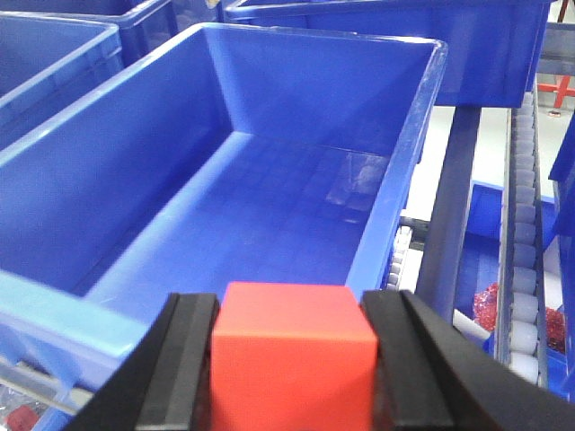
Checking: how far is the red cube at (292,364) from the spot at pixel (304,109), in mm? Answer in a sentence.

The actual distance between the red cube at (292,364) and the spot at pixel (304,109) is close to 582 millimeters.

camera to the red cube at (292,364) distance pls
Report lengths in mm. Answer in a sentence.

From the lens, the red cube at (292,364) is about 91 millimeters away.

What's the z-distance of the spot at pixel (271,40) from the camera, in mm? Answer in a sentence.

From where the picture was taken, the spot at pixel (271,40) is about 606 millimeters away.

Distance of the spot at pixel (57,273) from the lens, in mm? Answer in a sentence.

From the lens, the spot at pixel (57,273) is about 468 millimeters away.

Need to know how much deeper the spot at pixel (304,109) is than the spot at pixel (357,329). Report lengths in mm. Answer in a sentence.

Compared with the spot at pixel (357,329), the spot at pixel (304,109) is farther from the lens by 554 millimeters.

Report the depth value at the spot at pixel (454,358). Report lengths in mm. Answer in a sentence.

The camera is separated from the spot at pixel (454,358) by 81 millimeters.

Say the depth of the spot at pixel (430,223). Report lengths in mm. Answer in a sentence.

From the viewpoint of this photo, the spot at pixel (430,223) is 531 millimeters away.

Distance, the spot at pixel (376,272) to the spot at pixel (57,273), in mm? Answer in a sentence.

Measured in 3D, the distance from the spot at pixel (376,272) to the spot at pixel (57,273) is 354 millimeters.

